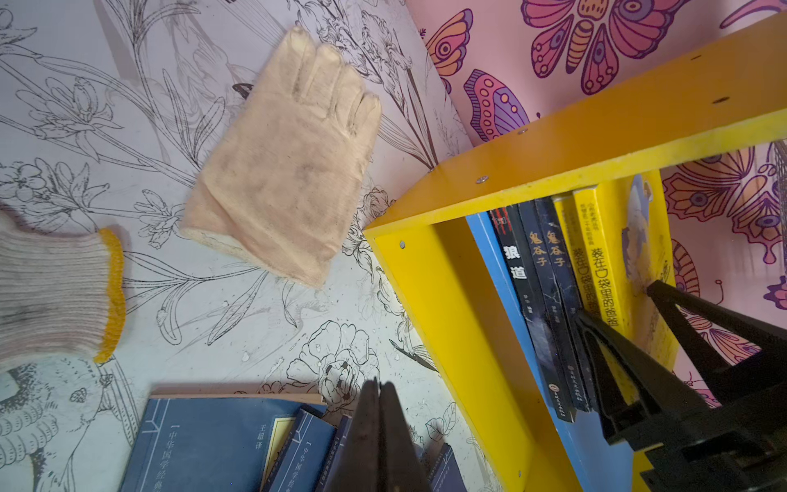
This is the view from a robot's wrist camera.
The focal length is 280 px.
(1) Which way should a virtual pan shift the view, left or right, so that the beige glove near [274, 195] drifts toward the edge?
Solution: right
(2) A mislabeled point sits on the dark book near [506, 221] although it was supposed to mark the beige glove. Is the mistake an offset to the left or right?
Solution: right
